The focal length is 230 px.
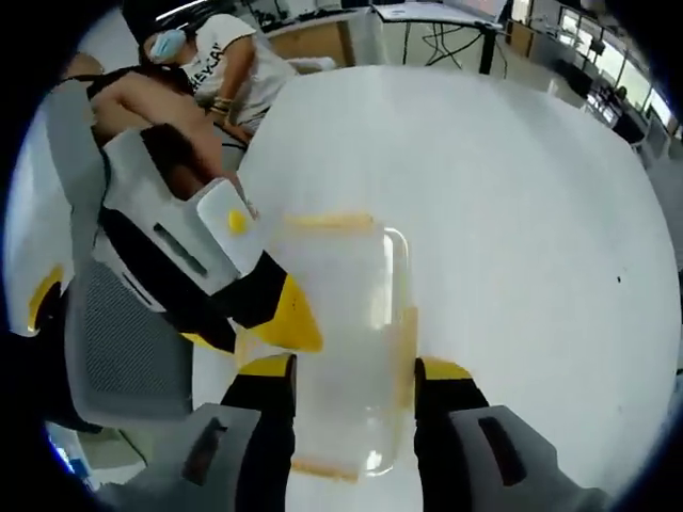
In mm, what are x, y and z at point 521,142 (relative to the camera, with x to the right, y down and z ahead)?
(269, -185, 242)

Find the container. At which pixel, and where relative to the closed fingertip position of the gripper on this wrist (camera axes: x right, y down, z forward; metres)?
(342, 309), offset (-0.018, -0.010, 0.076)

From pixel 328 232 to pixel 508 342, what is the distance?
0.705ft

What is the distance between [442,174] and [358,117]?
16.1 centimetres

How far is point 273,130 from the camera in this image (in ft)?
1.06

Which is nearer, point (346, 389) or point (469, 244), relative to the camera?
point (346, 389)

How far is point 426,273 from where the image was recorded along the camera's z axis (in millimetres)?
203

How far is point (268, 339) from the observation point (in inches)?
3.43

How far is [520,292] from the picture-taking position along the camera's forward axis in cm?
17.9

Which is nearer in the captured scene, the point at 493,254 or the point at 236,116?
the point at 493,254

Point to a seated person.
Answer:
(224,64)

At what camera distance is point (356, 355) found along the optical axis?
0.614ft

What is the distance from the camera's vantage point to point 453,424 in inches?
1.99

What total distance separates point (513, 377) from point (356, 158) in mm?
302

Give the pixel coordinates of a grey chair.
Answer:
(117,352)

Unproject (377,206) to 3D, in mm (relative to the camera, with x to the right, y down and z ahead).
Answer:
(29, -57, 234)

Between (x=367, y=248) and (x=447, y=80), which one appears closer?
(x=367, y=248)

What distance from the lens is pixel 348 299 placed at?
20.6cm

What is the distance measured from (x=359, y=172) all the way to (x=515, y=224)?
0.19 meters

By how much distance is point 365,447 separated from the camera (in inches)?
6.07
